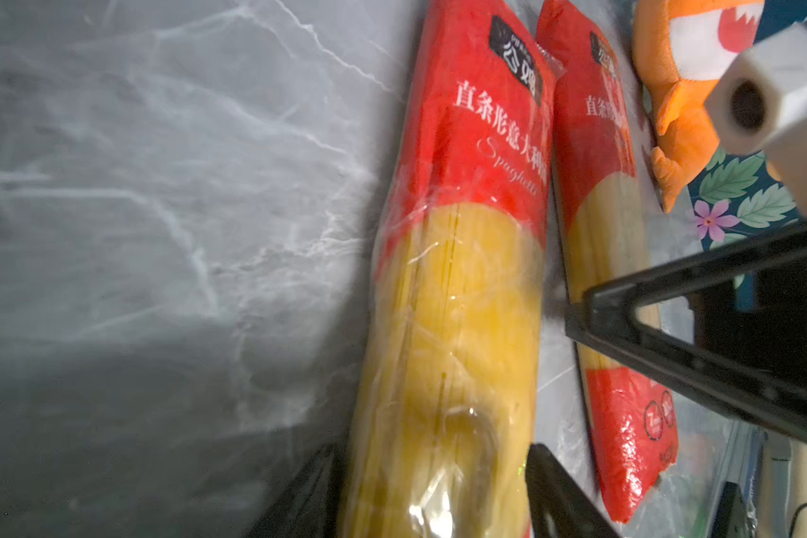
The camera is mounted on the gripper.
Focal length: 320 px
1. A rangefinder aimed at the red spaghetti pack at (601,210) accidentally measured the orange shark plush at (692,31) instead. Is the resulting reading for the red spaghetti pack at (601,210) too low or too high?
too high
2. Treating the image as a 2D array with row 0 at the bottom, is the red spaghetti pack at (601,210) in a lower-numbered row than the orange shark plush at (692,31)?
yes
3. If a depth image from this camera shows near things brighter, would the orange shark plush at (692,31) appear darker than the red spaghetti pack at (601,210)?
yes
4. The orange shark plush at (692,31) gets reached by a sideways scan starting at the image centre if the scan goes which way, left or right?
right
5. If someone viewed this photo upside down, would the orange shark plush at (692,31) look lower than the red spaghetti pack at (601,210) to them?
yes
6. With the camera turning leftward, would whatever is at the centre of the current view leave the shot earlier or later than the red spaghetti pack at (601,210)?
later
